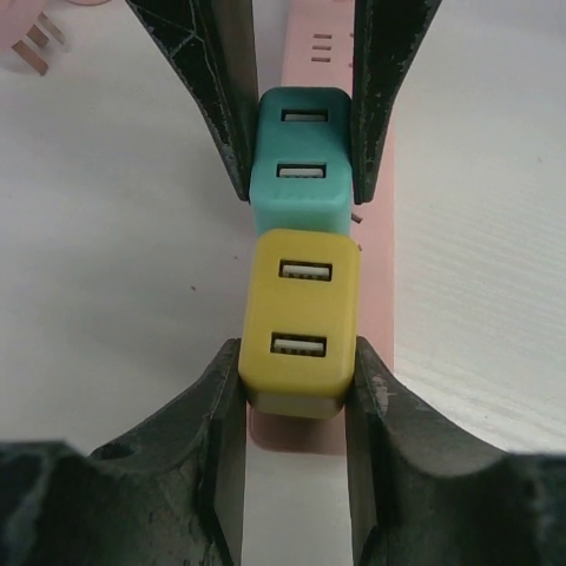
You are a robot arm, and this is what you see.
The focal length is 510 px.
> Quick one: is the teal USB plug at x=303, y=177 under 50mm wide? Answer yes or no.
yes
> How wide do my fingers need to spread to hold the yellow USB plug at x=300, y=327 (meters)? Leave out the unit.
0.024
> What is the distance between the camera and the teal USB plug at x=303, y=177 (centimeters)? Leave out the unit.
12.5
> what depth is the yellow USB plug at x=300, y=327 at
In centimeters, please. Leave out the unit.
11.3
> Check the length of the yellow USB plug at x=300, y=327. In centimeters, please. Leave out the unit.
4.3
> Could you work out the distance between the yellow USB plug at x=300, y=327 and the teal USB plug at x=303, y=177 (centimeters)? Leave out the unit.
3.8
